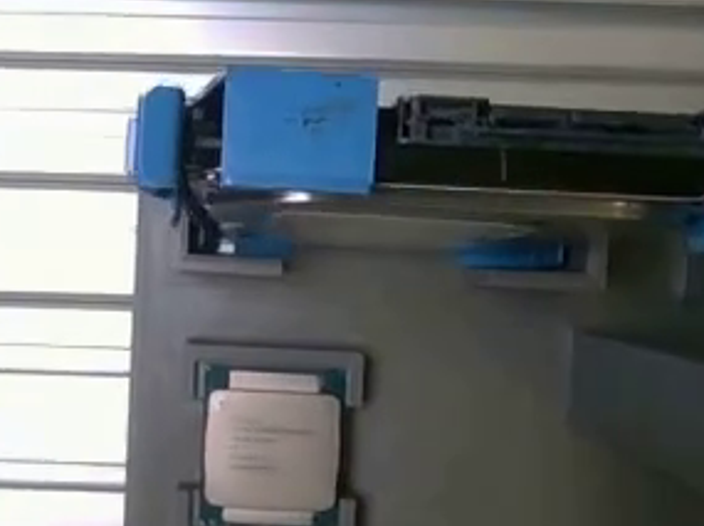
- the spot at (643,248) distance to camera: 33 cm
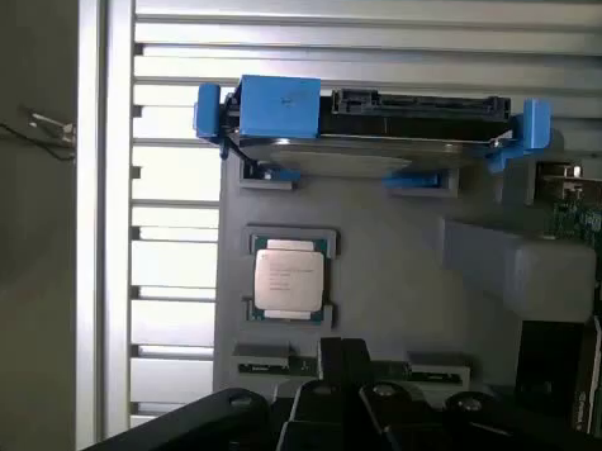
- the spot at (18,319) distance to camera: 118 cm
